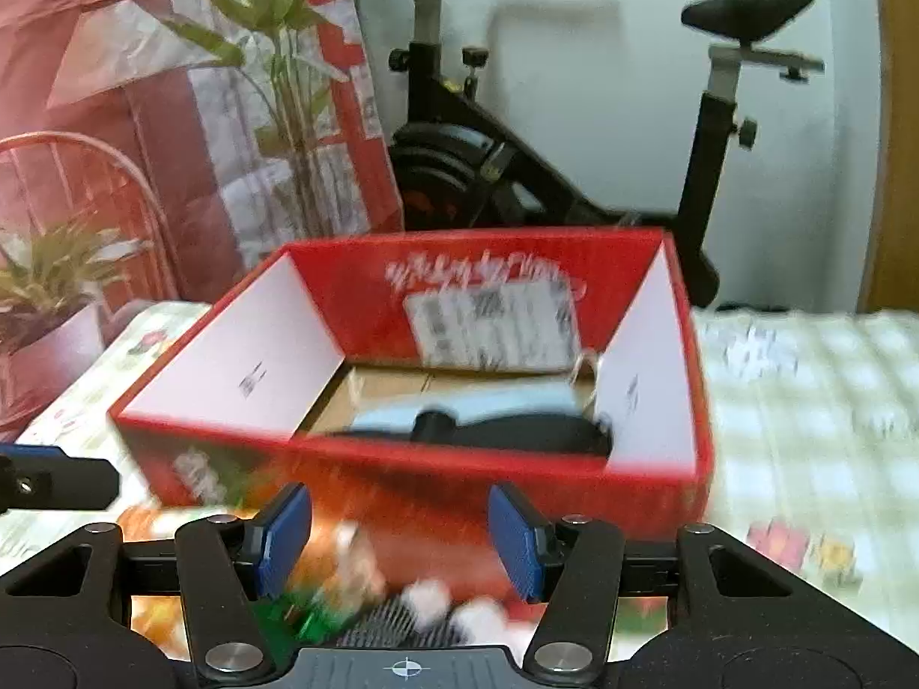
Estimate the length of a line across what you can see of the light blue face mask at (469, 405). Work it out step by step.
True size ~ 17.2 cm
Edge pixels: (355, 417), (578, 395)
Size in pixels = sqrt((578 - 355)**2 + (417 - 395)**2) = 224 px
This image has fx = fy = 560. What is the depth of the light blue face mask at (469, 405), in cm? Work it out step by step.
Depth = focal length * true size / size in pixels = 560 * 17.2 / 224 = 43.0 cm
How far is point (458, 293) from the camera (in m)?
0.423
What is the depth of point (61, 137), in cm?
57.4
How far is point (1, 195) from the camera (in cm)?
52.9
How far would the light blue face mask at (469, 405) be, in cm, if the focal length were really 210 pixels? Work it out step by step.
Depth = focal length * true size / size in pixels = 210 * 17.2 / 224 = 16.1 cm
